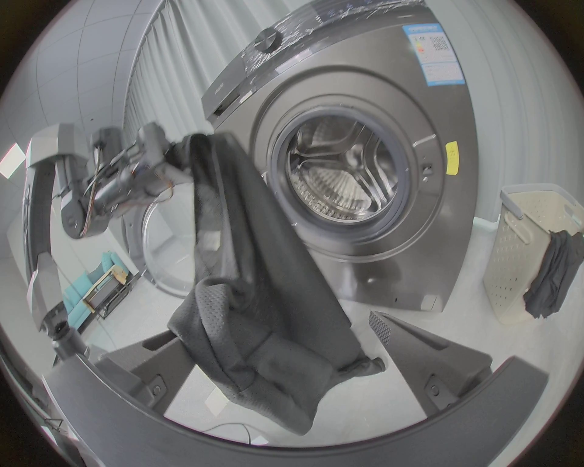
Q1. Camera-to-point at (338, 107) range?
A1. 0.231 meters.

Q2. Depth to the point at (377, 228), please.
A2. 0.338 meters.

Q3. I need to know if the point at (434, 241) is closer than 0.6 meters to the camera. (yes/no)
A3. Yes.

Q4. Is the point at (358, 271) further away from the camera than the point at (325, 98)? (yes/no)
A4. Yes.

Q5. So how far away from us is the point at (345, 190) in this picture?
A5. 0.629 meters.

Q6. What is the depth value of the point at (413, 127)?
A6. 0.191 meters.

